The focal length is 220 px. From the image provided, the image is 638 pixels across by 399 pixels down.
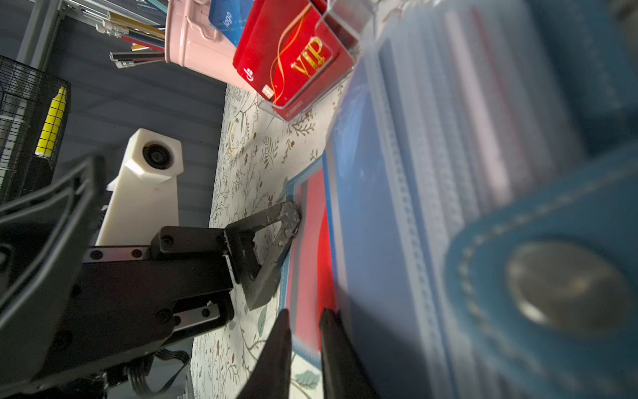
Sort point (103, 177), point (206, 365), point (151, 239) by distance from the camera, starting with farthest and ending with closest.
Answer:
1. point (206, 365)
2. point (151, 239)
3. point (103, 177)

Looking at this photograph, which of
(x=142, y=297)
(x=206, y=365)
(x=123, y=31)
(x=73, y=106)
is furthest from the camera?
(x=73, y=106)

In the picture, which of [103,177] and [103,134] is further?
[103,134]

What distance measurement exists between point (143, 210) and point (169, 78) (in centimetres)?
58.4

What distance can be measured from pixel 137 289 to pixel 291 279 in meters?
0.090

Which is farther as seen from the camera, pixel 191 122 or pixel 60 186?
pixel 191 122

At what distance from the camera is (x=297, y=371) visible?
5.36 inches

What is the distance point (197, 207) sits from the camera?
1.934ft

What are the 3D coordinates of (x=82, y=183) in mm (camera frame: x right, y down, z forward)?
(-72, -3, 71)

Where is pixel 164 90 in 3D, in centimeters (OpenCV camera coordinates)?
(-37.3, -25.4, 58.7)

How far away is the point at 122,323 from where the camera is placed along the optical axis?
0.112 meters

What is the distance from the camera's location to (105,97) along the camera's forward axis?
0.520 m

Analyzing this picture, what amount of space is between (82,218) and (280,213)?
0.099 metres

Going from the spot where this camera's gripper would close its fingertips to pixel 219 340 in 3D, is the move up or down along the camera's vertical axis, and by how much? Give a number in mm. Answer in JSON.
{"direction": "down", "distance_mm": 139}

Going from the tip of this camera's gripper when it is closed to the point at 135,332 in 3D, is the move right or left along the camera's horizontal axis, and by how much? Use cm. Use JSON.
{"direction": "left", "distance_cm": 8.6}

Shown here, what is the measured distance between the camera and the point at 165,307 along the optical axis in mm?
130

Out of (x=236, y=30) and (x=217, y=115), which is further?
(x=217, y=115)

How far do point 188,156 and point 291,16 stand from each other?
0.564 meters

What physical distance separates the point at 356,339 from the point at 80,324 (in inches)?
4.80

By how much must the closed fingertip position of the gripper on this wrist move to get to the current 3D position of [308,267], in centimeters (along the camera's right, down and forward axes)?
(0.1, -1.3, 2.8)

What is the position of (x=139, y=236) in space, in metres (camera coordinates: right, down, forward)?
(-0.117, 0.027, 0.156)

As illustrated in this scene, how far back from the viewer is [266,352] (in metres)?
0.069

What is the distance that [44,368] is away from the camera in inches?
3.41

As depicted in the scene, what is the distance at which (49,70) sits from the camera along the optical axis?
476 millimetres

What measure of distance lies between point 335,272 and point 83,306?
126mm

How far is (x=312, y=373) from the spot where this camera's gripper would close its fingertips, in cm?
5.1

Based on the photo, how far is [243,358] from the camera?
22.1cm
